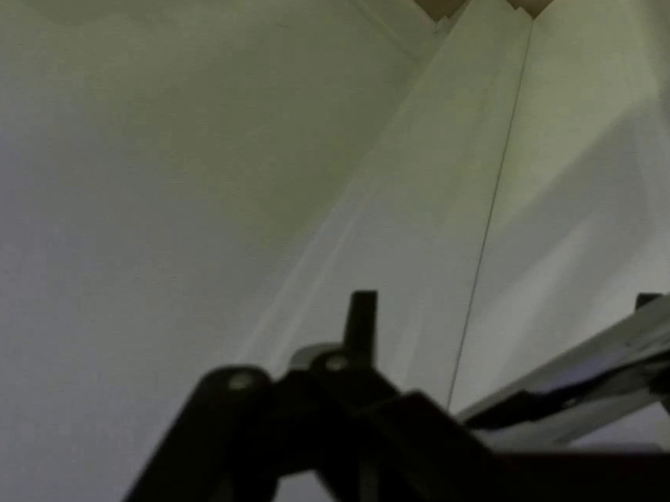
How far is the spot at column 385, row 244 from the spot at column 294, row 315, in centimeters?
8.9 centimeters
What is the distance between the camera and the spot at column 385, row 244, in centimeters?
35.7 centimeters
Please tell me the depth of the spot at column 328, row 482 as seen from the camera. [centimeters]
11.8 centimeters
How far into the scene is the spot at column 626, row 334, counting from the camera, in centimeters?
12.9 centimeters
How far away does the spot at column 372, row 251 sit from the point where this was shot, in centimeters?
34.7 centimeters
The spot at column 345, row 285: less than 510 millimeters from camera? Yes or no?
yes
